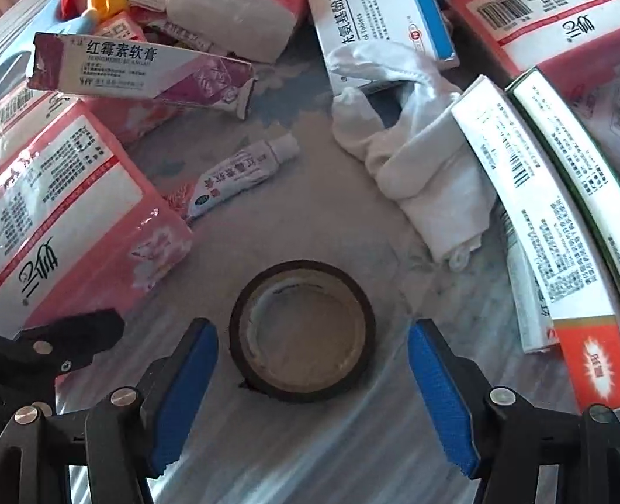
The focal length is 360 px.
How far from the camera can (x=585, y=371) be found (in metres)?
0.089

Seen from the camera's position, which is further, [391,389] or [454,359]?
[391,389]

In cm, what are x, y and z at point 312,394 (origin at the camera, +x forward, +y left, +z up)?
(13.0, -0.1, -5.4)

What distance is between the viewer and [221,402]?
13.5 cm

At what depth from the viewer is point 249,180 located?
6.76 inches

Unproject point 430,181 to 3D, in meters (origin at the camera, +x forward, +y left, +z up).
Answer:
(0.157, -0.056, 0.032)

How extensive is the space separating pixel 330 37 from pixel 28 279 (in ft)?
0.613

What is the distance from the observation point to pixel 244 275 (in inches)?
6.16

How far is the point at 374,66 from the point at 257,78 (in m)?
0.085

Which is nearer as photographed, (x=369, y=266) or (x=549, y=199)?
(x=549, y=199)

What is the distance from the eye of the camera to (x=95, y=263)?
0.357 ft

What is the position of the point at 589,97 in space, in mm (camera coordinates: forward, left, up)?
(165, -181, 96)

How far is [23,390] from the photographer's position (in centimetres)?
7.1

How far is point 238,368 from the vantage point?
141 mm

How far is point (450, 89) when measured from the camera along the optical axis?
0.144m

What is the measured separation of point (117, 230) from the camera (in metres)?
0.111

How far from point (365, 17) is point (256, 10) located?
6.3cm

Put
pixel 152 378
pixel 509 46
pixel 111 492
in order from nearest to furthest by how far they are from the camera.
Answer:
1. pixel 111 492
2. pixel 152 378
3. pixel 509 46

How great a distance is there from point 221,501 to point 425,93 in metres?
0.196

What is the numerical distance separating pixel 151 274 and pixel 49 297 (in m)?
0.043

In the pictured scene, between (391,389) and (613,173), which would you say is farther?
(391,389)

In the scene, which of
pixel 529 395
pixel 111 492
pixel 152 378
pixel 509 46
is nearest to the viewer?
pixel 111 492

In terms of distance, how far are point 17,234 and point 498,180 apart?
0.180 metres
